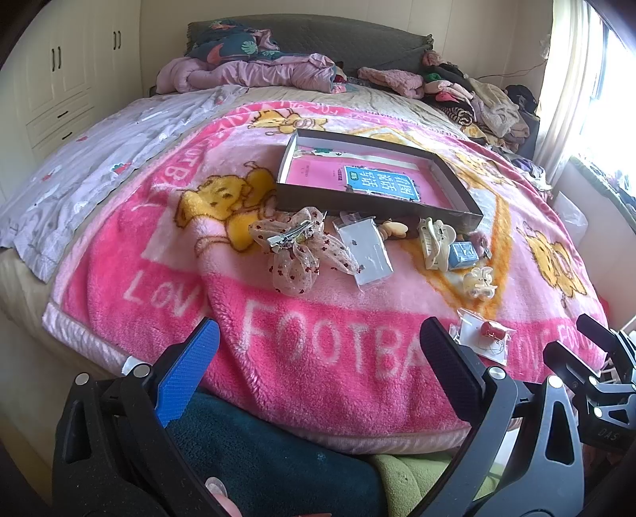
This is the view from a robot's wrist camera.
how far away is the red ball earring card @ x=487, y=338 from the camera in this shot
[inches] A rough figure will do. Reply in plain English.
Maybe 8 inches.
Estimate the distance from the camera to pixel x=427, y=251. [inches] A rough figure will do. Reply in plain English.
I'd estimate 11 inches.
Work out how far the shallow dark box @ x=457, y=215 is from the red ball earring card @ x=487, y=338. [inches] A rough figure will do. Reply in plain English.
Roughly 7 inches.
what is distance of pixel x=174, y=189 to the camera
[inches] A rough figure will do. Reply in plain English.
I'd estimate 12 inches.
How far from the camera would you say the shallow dark box @ x=457, y=215 is (inches)? A rough figure will do. Reply in plain English.
I'd say 12 inches.
I'd like to know the distance between pixel x=482, y=353 and pixel x=427, y=251. [inches] A rough figure will do. Reply in plain English.
Close to 5 inches.
